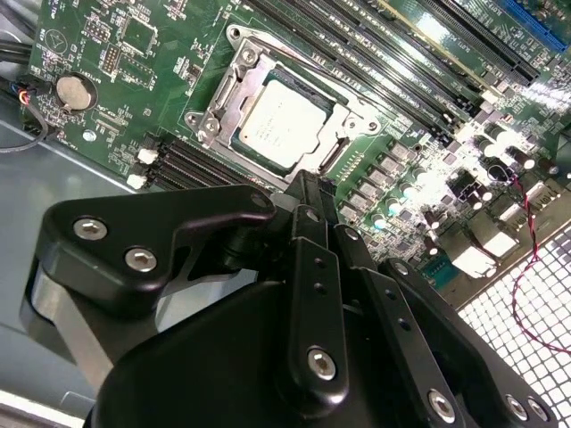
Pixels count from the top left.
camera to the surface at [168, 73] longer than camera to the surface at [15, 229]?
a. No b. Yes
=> a
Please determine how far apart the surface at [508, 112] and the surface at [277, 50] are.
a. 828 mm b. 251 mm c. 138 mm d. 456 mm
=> c
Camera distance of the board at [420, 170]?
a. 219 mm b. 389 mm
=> a
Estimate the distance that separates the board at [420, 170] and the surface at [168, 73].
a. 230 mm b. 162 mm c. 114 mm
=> b
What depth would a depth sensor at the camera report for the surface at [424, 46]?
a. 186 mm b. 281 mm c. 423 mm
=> a
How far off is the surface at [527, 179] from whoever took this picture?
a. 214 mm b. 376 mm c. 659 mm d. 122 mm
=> a
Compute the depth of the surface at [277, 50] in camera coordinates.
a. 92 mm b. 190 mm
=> b
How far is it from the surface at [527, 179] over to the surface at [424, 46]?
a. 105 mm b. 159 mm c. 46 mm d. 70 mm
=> a
